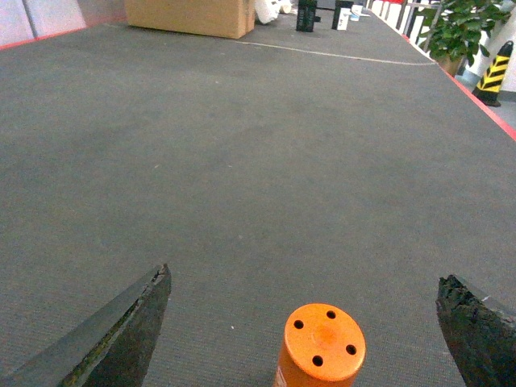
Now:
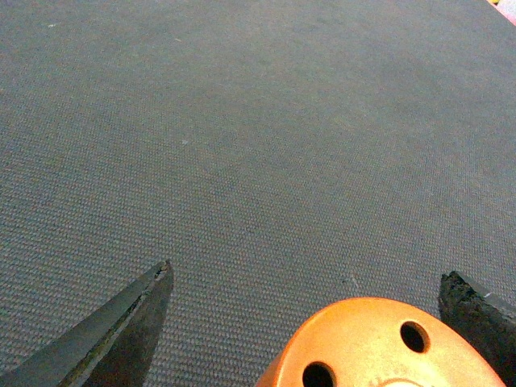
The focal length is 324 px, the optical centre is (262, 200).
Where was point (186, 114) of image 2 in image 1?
[240, 218]
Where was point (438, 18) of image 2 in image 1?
[421, 117]
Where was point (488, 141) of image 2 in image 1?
[444, 220]
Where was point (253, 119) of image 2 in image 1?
[281, 219]
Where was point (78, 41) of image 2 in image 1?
[172, 175]
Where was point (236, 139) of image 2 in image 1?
[271, 233]
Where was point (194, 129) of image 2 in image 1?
[246, 228]
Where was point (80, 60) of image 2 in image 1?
[175, 188]
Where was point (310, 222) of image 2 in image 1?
[316, 281]
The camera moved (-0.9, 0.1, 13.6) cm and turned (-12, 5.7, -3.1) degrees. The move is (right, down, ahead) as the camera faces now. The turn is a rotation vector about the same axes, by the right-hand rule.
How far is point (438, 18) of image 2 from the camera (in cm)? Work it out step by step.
In image 1: (421, 117)
Lens distortion: small
Without the rotation = (421, 117) rotated by (12, -5.7, 3.1) degrees = (399, 54)
Parallax in x = 399 - 438 = -39 px
Pixels from centre = 399 - 262 = 137 px
Depth = (focal length × move right - pixels from centre × move ahead) / parallax = (324 × (-0.9) - 137 × 13.6) / (-39) = (-291.6 - 1863.2) / (-39) = -2154.8 / (-39) = 55.3 cm
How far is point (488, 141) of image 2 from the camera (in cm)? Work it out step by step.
In image 1: (444, 220)
Lens distortion: small
Without the rotation = (444, 220) rotated by (12, -5.7, 3.1) degrees = (405, 161)
Parallax in x = 405 - 488 = -83 px
Pixels from centre = 405 - 262 = 143 px
Depth = (focal length × move right - pixels from centre × move ahead) / parallax = (324 × (-0.9) - 143 × 13.6) / (-83) = (-291.6 - 1944.8) / (-83) = -2236.4 / (-83) = 26.9 cm
